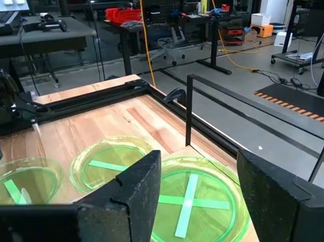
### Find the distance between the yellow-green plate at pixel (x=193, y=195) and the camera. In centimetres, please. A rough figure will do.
31 cm

